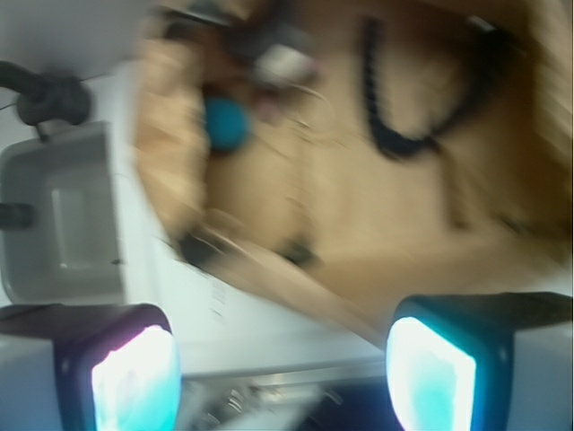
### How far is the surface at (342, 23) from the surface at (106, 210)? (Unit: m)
0.280 m

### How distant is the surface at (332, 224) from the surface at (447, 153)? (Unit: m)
0.114 m

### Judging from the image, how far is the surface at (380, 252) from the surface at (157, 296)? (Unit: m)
0.200 m

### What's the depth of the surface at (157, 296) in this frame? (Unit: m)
0.266 m

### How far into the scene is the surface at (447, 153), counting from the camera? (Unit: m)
0.242 m

